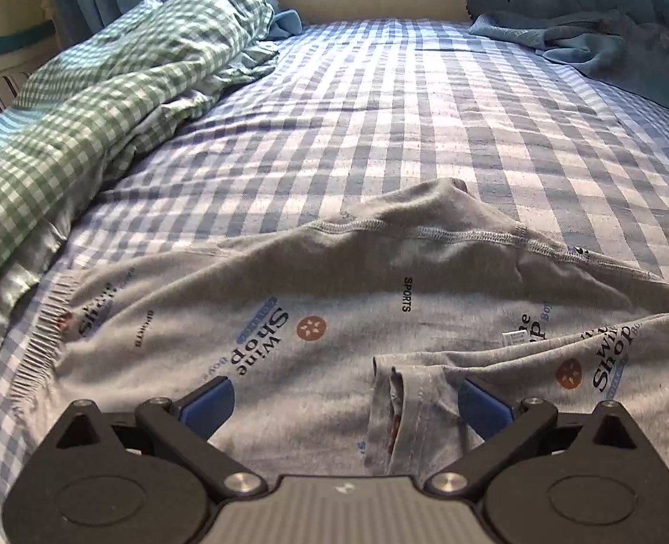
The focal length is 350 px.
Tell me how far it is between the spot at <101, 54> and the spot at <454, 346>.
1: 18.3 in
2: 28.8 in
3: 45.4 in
2
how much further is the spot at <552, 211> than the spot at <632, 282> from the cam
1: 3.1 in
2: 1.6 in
1
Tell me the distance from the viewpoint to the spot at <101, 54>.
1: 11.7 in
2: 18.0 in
2
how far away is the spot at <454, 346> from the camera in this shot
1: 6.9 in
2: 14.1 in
1
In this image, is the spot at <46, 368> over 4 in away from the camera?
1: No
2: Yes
2
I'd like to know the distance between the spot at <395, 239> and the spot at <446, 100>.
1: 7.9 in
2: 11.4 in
2
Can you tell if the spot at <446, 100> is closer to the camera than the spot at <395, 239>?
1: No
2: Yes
1
